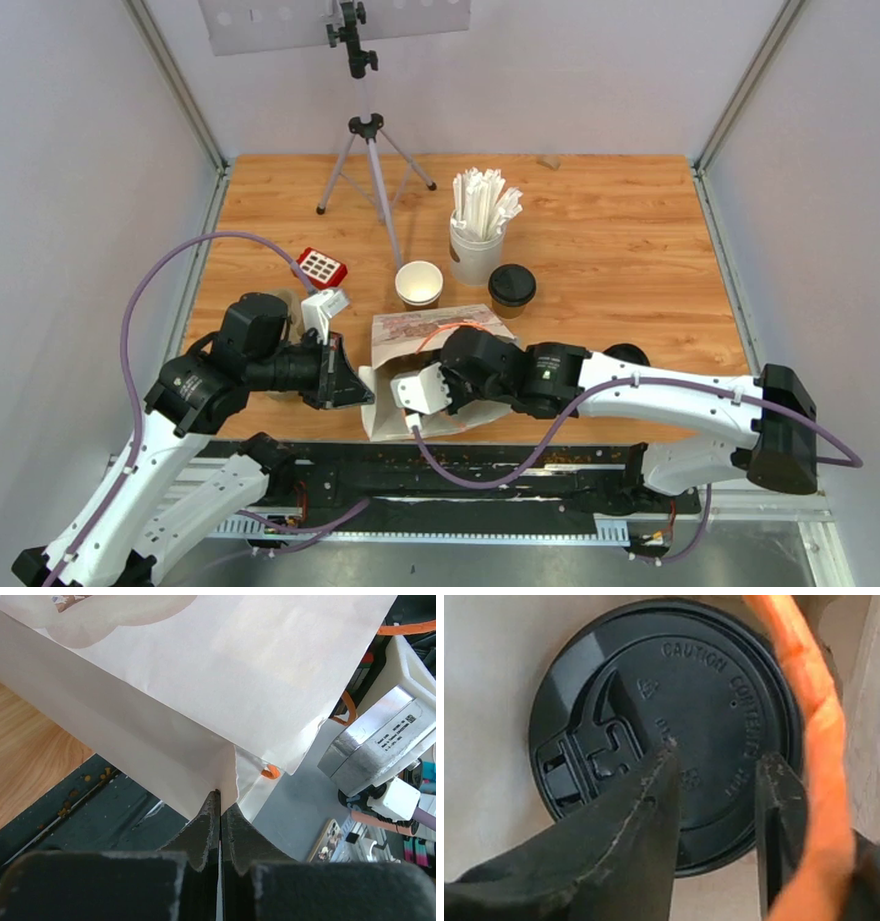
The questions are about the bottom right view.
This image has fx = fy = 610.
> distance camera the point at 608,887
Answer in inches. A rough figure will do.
I'd say 3 in.
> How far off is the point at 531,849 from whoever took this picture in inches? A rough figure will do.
Around 4 in.
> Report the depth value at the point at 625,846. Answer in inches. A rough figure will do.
Roughly 4 in from the viewpoint.
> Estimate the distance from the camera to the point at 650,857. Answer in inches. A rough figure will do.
Roughly 4 in.
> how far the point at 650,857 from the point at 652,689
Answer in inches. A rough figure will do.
3 in or so.
